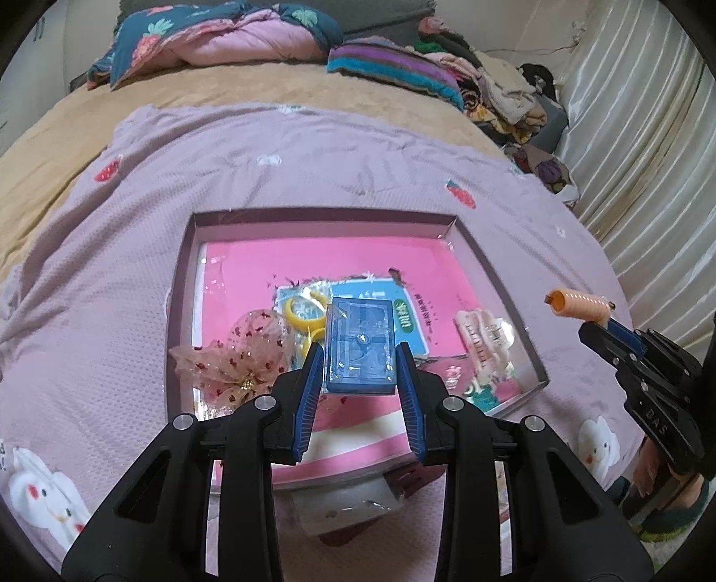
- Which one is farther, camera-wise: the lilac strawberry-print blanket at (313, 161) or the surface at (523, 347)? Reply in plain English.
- Comparing the surface at (523, 347) and the lilac strawberry-print blanket at (313, 161), the more distant object is the lilac strawberry-print blanket at (313, 161).
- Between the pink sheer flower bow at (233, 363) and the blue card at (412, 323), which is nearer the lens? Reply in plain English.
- Looking at the blue card at (412, 323) and the pink sheer flower bow at (233, 363), what sits nearer the lens is the pink sheer flower bow.
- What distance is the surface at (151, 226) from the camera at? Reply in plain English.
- The z-distance from the camera to the surface at (151, 226) is 8.8 in.
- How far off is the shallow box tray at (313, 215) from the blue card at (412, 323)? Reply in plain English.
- From the blue card at (412, 323) to the shallow box tray at (313, 215) it is 5.6 in.
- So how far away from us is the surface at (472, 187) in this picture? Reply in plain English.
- From the viewpoint of this photo, the surface at (472, 187) is 18.0 in away.
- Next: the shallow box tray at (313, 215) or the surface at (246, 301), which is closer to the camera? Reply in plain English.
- Between the shallow box tray at (313, 215) and the surface at (246, 301), the one more in the foreground is the surface at (246, 301).
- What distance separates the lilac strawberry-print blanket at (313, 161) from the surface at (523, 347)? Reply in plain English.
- Measured point to point, the lilac strawberry-print blanket at (313, 161) and the surface at (523, 347) are 13.9 in apart.
